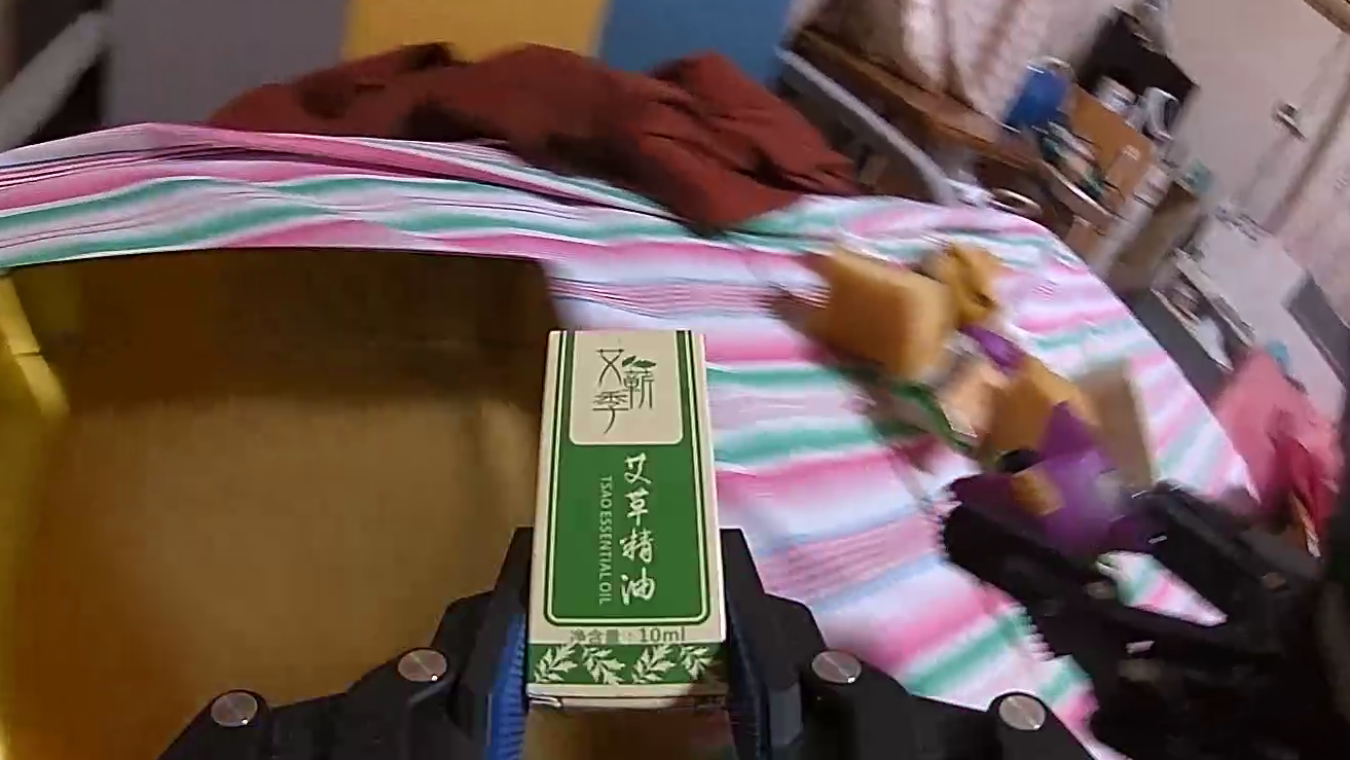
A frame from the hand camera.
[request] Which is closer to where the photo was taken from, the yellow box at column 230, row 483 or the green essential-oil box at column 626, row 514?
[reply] the green essential-oil box
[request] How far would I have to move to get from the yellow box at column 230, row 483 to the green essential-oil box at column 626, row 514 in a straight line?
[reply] ~18.5 cm
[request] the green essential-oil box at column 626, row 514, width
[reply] ~2.9 cm
